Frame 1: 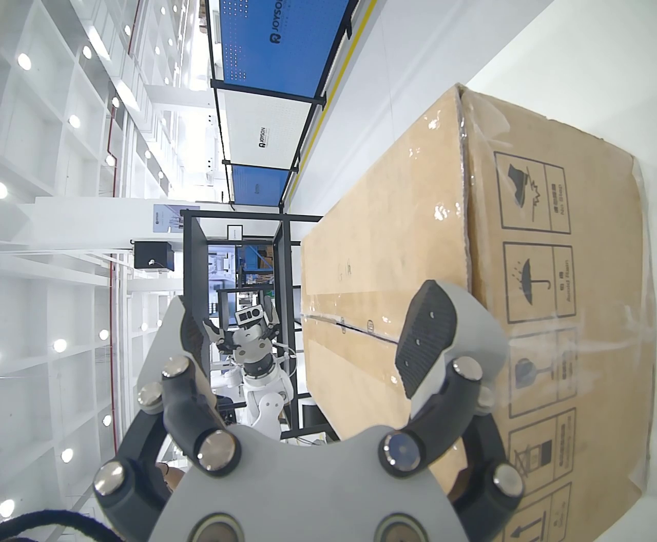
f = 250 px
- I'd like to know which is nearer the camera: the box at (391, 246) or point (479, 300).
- point (479, 300)
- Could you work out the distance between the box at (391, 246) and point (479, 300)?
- 6.0 cm
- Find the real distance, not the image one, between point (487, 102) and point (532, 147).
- 3.0 cm
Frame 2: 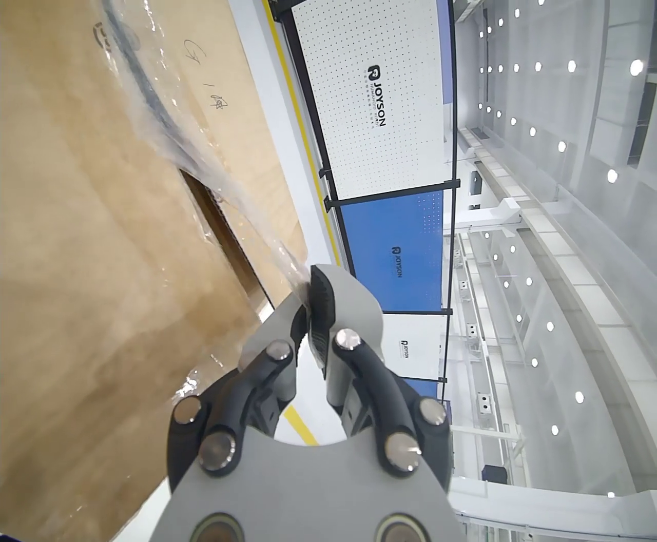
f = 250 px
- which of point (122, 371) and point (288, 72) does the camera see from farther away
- point (288, 72)
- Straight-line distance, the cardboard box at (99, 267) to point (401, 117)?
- 225.9 cm
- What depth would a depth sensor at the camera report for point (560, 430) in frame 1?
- 10.2 cm
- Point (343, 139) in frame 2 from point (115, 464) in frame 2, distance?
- 237.0 cm
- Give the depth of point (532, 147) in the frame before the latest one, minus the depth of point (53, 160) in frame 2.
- 3.3 cm
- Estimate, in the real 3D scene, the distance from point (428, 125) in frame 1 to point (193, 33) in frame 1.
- 722.6 cm
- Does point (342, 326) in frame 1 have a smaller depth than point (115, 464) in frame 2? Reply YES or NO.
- NO
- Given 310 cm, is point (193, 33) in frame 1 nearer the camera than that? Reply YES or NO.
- NO
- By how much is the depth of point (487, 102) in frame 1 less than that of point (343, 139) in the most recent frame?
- 201.5 cm
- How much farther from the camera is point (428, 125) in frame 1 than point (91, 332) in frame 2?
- 3.0 cm
